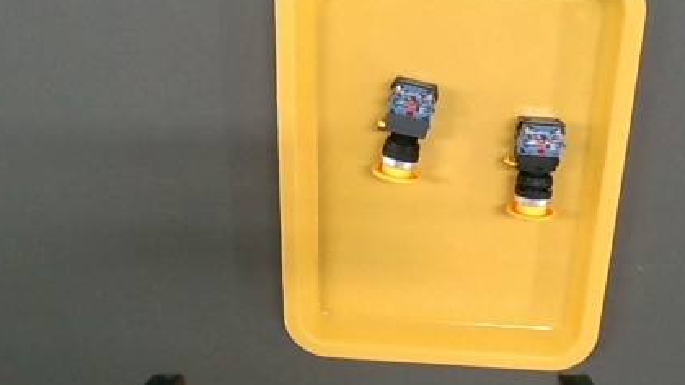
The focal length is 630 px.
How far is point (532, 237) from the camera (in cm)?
53.0
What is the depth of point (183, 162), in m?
0.530
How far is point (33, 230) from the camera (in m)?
0.558
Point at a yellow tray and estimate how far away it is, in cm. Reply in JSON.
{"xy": [423, 274], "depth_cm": 54.7}
